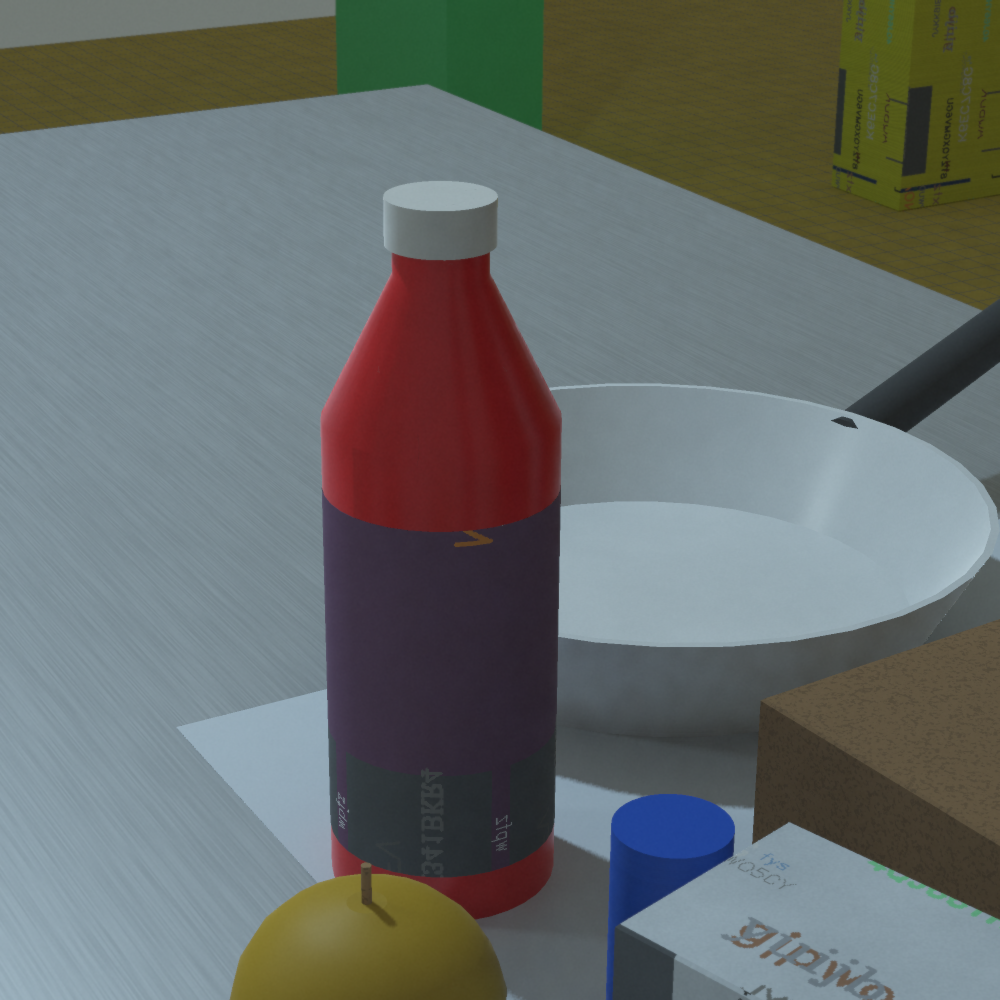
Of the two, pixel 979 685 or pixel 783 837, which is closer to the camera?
pixel 783 837

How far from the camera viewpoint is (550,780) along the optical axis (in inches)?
25.24

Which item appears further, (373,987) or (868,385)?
(868,385)

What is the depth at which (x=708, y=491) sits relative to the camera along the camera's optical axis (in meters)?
0.90

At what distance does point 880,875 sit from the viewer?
49.8 cm

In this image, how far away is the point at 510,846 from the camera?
2.070 ft

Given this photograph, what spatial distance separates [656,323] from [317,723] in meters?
0.44

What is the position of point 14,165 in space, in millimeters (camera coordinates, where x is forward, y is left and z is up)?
(1410, 306, 211)

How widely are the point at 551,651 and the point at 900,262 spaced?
3.07 m

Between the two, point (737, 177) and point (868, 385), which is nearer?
point (868, 385)

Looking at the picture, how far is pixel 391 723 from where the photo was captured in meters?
0.61

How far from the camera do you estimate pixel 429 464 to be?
1.899 feet

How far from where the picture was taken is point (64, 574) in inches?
33.37

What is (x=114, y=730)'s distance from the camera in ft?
2.41

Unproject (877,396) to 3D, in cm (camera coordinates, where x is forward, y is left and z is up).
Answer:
(89.4, -15.1, 4.1)

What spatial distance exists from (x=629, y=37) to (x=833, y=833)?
4798 millimetres

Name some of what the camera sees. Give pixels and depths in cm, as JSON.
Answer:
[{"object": "pan", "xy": [756, 540], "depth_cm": 87.1}]

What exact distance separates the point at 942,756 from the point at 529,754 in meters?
0.11
